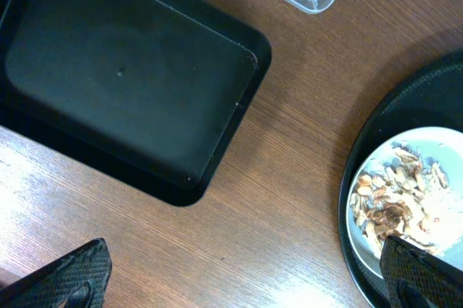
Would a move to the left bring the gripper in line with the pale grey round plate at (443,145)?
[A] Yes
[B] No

[B] No

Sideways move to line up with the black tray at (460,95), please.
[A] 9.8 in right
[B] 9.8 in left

[A] 9.8 in right

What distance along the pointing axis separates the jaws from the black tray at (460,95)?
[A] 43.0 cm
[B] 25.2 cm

[B] 25.2 cm

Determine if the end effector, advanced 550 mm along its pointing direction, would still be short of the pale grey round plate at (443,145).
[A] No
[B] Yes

[A] No

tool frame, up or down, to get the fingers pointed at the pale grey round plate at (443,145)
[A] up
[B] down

[B] down

